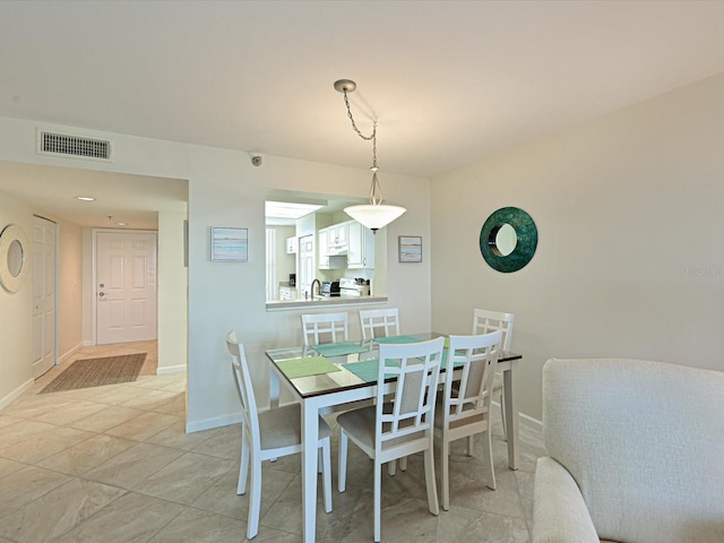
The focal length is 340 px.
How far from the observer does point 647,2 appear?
54.7 inches

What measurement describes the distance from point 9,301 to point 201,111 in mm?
3075

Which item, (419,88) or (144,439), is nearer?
(419,88)

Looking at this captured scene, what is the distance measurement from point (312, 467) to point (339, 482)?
0.60 m

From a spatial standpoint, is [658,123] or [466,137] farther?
[466,137]

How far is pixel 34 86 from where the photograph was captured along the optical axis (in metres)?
1.98

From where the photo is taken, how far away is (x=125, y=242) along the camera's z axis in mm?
6355

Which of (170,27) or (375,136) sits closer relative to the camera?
(170,27)

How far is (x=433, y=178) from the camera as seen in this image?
402 cm

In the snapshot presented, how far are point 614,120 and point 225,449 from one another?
368cm

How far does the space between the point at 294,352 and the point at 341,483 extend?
88 cm

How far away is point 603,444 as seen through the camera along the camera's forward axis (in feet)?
3.83

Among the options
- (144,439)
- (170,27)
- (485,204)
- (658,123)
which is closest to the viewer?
(170,27)

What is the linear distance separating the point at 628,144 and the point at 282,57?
2.26m

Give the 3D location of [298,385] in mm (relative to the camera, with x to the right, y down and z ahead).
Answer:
(-335, 596, 1801)

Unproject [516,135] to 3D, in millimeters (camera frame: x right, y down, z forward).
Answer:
(1245, -1099, 2768)

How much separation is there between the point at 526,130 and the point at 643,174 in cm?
85

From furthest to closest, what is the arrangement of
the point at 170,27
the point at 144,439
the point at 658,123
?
the point at 144,439 > the point at 658,123 > the point at 170,27

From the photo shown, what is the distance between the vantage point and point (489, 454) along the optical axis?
2.12m

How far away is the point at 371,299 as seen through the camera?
12.3ft

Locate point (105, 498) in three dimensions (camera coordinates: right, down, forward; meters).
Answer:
(-1.53, 1.35, 2.05)

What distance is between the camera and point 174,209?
4.40 meters

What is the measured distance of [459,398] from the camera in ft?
6.45
